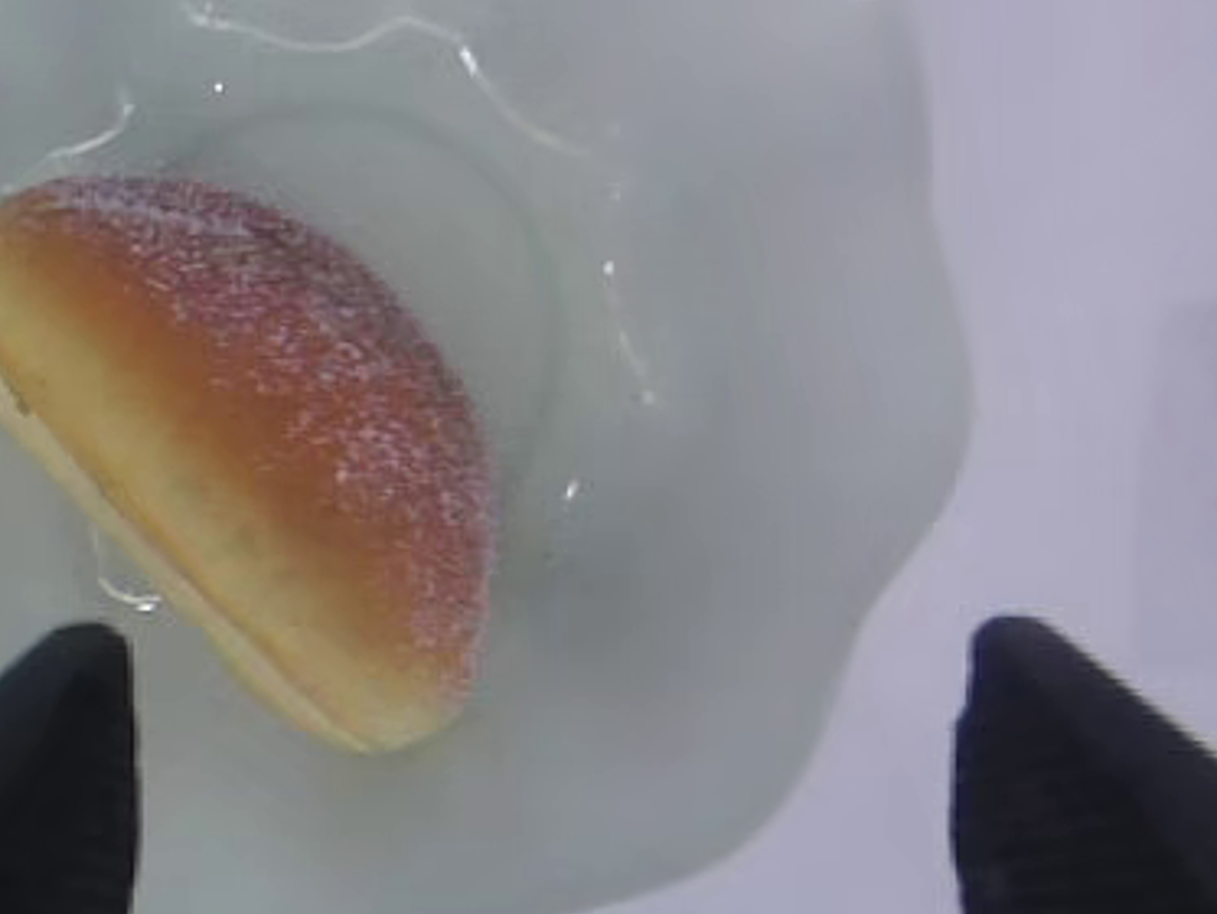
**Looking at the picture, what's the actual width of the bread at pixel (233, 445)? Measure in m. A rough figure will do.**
0.06 m

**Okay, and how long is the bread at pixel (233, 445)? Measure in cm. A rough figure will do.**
10 cm

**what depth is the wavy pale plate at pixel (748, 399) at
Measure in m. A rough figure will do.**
0.30 m

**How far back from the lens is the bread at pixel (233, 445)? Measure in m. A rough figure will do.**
0.25 m

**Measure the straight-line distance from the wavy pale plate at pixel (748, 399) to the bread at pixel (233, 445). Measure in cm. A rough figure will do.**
10 cm

